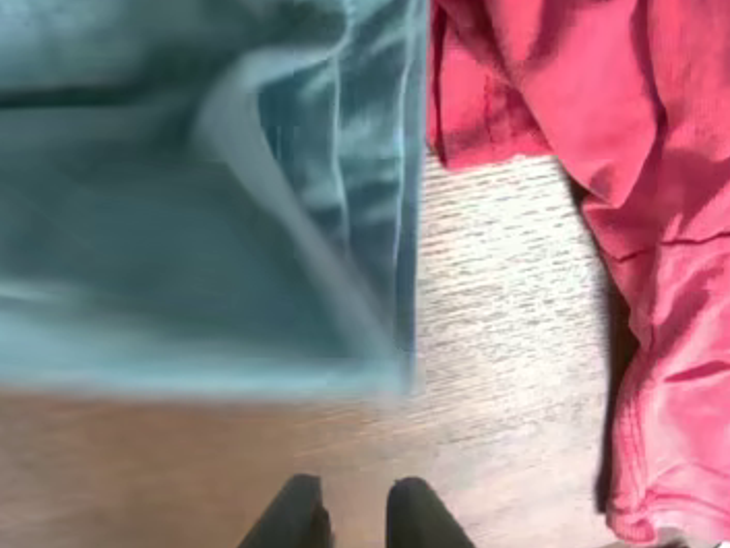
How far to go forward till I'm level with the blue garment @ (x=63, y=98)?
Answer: 8.3 centimeters.
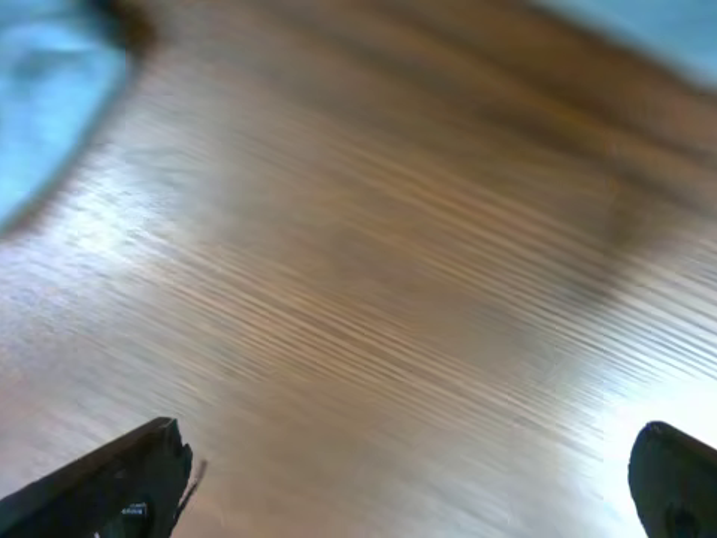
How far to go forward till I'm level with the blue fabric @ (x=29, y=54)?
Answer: 6.4 centimeters.
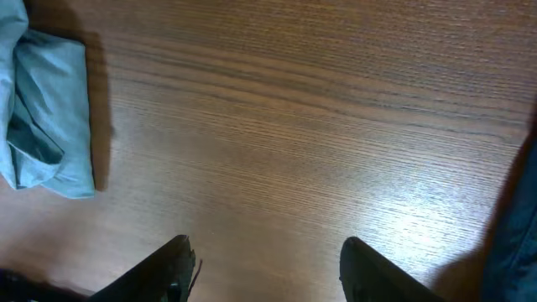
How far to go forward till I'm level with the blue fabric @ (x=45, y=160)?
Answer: 14.2 centimeters.
